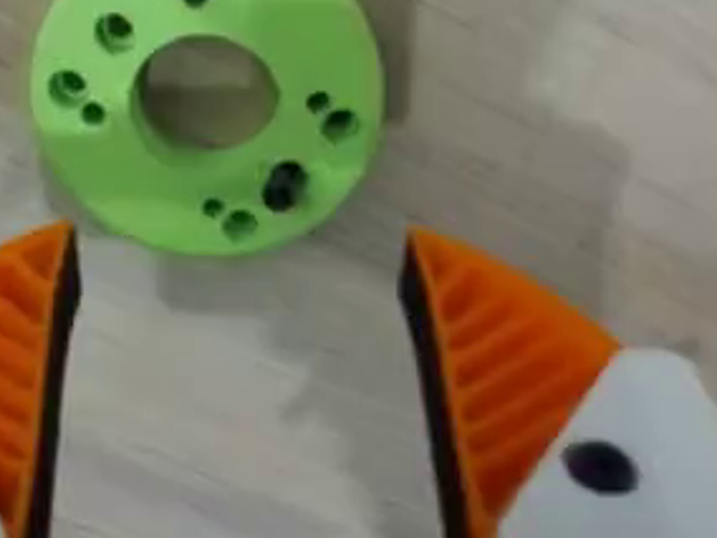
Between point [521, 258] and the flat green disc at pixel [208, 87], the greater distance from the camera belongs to point [521, 258].
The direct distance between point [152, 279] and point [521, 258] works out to 10.8 centimetres.
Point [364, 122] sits 23.0 centimetres from the camera.
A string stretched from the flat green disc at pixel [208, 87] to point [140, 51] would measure 2.8 centimetres.
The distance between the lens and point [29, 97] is 23.8 centimetres.
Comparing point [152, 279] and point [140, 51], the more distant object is point [152, 279].
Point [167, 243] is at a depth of 24.2 centimetres.
